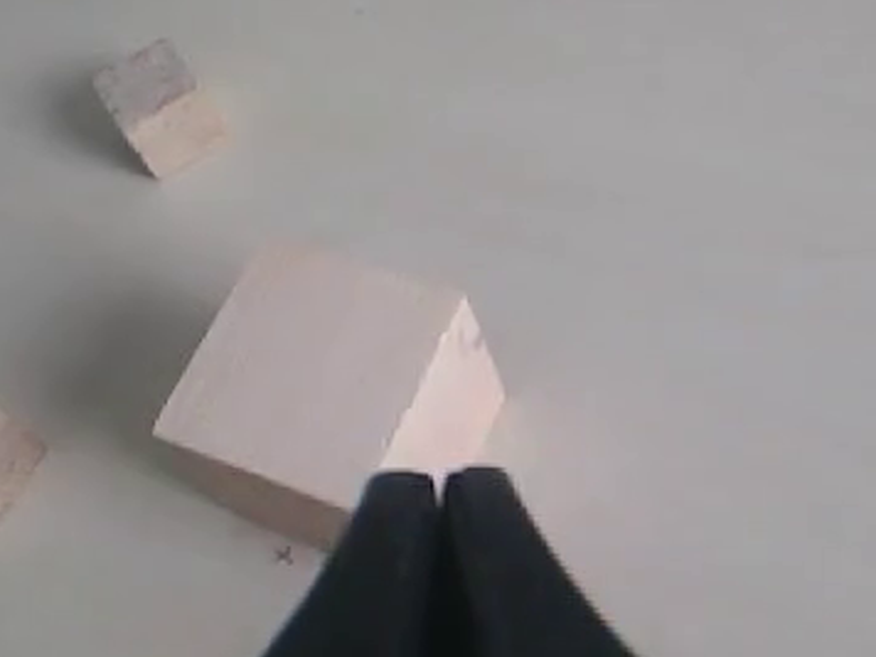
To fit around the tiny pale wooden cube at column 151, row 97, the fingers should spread 37 millimeters.
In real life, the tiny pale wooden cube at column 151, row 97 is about 54 millimeters long.
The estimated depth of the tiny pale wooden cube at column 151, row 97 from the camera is 537 millimeters.
